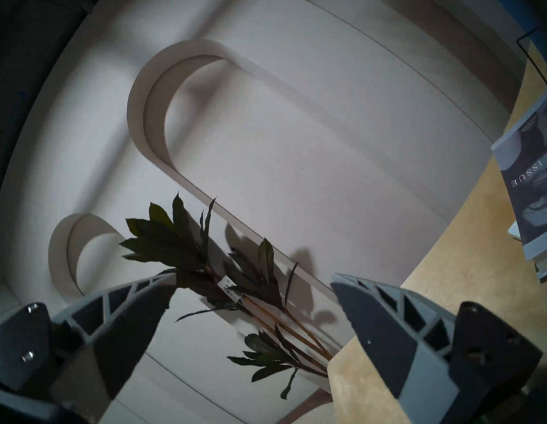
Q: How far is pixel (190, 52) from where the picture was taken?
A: ~134cm.
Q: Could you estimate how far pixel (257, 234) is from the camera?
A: ~146cm.
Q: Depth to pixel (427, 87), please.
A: ~116cm.
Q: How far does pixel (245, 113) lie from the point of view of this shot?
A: ~142cm.
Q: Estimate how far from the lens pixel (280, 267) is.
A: ~129cm.
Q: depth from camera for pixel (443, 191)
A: ~121cm.
